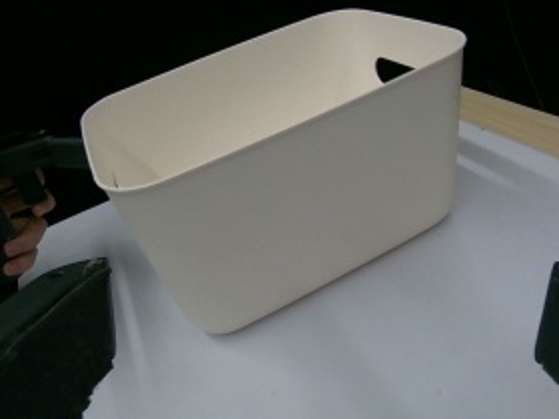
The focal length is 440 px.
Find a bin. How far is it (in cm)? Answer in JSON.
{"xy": [288, 158], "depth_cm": 25.2}
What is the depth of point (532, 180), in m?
0.375
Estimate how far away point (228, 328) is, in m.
0.318
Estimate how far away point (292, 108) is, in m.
0.443
